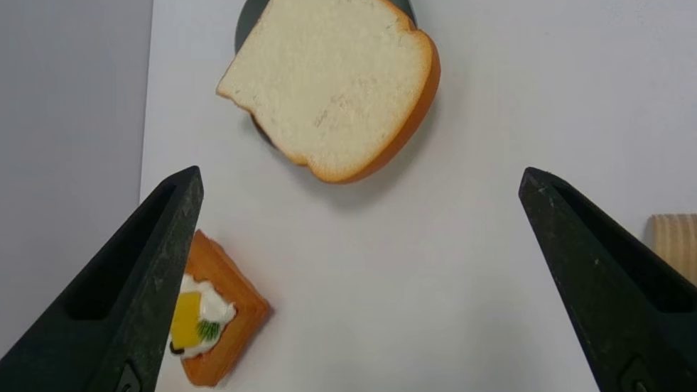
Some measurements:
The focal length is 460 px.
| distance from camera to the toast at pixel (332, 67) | 0.261 m |
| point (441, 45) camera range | 0.274 m |
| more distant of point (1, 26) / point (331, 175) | point (1, 26) |
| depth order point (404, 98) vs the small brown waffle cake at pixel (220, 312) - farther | the small brown waffle cake at pixel (220, 312) |
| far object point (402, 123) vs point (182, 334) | point (182, 334) |
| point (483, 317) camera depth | 0.257 m |
